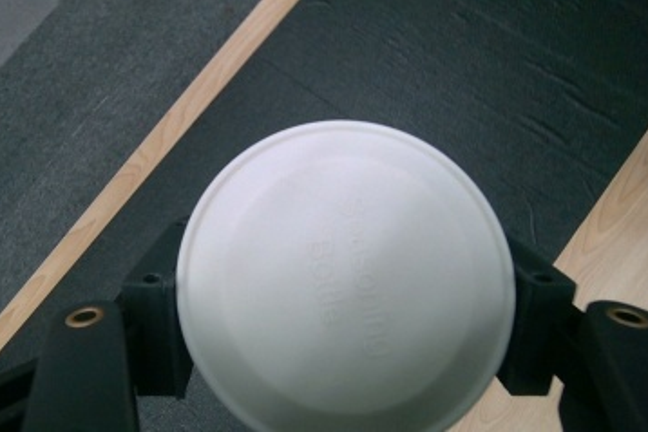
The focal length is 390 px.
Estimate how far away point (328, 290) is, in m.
0.074
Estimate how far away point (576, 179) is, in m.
0.472
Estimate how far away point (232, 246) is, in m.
0.077
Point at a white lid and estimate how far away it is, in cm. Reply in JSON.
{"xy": [346, 268], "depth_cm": 7.5}
